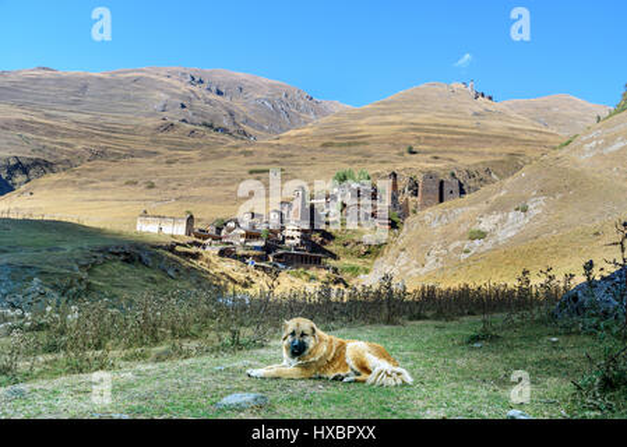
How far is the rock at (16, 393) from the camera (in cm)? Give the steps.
Opposite edges: (2, 394), (26, 390)
Real size ~ 28.4 cm
Size in pixels = sqrt((26 - 2)**2 + (394 - 390)**2) = 24 px
Focal length ~ 480 px
Depth = focal length * real size / size in pixels = 480 * 28.4 / 24 = 568.0 cm
